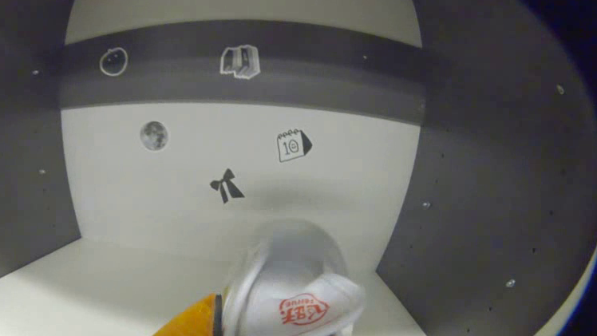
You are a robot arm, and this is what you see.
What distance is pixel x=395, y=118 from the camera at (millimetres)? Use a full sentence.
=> Measured from the camera, pixel x=395, y=118 is 293 millimetres away.
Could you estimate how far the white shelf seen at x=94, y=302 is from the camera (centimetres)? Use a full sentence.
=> The distance from the camera to the white shelf seen at x=94, y=302 is 16.1 centimetres.
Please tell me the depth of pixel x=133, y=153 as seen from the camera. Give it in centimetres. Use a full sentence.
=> Relative to the camera, pixel x=133, y=153 sits at a depth of 26.9 centimetres.
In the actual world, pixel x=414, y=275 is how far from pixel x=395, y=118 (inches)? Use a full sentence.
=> The actual distance between pixel x=414, y=275 and pixel x=395, y=118 is close to 8.1 inches.
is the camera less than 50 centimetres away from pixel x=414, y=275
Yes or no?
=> Yes
